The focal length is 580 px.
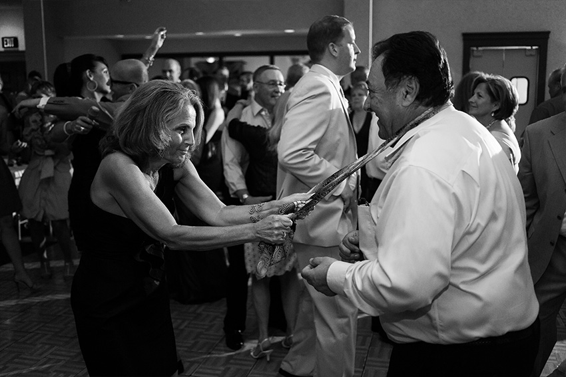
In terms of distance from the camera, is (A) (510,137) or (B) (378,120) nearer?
(B) (378,120)

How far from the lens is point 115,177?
6.59 ft

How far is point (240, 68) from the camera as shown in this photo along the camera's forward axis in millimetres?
8938

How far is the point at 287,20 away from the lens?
1107 centimetres

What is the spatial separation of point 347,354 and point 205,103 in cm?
249

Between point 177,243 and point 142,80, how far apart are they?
1.83 m

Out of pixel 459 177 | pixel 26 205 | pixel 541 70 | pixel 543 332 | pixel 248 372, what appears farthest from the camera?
pixel 541 70

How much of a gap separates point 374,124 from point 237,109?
99 centimetres

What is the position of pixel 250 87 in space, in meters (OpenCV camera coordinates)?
(-0.36, -1.12, 6.45)

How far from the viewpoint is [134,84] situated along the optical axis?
3.55 metres

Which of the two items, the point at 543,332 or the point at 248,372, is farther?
the point at 248,372

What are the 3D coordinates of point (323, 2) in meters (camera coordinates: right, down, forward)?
(0.75, -3.41, 10.66)

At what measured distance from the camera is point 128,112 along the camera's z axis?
6.75 ft

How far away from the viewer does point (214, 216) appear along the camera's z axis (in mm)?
2391

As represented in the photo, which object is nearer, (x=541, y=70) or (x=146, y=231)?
(x=146, y=231)

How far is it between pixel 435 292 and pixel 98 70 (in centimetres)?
300

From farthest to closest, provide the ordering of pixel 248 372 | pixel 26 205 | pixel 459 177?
pixel 26 205 → pixel 248 372 → pixel 459 177

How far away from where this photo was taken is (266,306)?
3.76 metres

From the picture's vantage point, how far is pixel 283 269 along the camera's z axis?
3662mm

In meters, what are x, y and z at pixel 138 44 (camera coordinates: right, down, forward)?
(-3.35, -3.32, 13.47)

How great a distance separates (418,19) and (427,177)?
882 cm

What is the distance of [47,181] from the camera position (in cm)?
546

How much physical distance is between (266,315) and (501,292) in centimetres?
235
